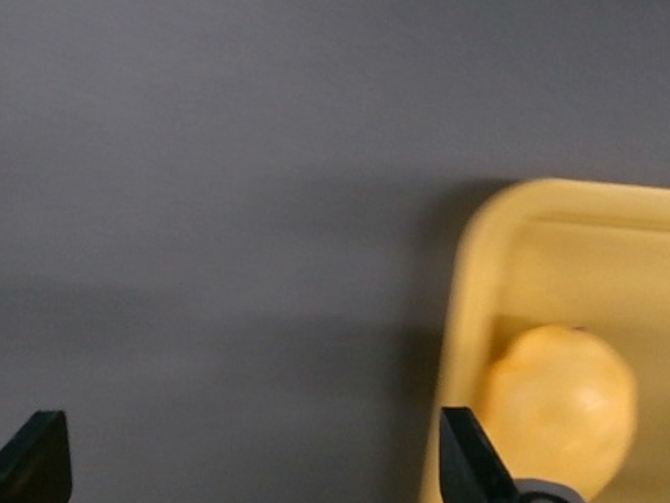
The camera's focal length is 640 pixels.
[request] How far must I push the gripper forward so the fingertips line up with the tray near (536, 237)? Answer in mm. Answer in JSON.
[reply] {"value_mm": 124}
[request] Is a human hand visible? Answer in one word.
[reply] No
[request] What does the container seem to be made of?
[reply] It seems to be made of plastic.
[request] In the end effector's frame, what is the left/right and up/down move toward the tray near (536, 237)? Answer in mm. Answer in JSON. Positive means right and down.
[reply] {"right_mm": 119, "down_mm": -40}
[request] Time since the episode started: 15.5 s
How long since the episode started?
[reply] It has been 15.5 s since the episode started.
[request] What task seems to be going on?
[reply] The gripper seems to be picking up or placing a rounded yellow object in a yellow container.
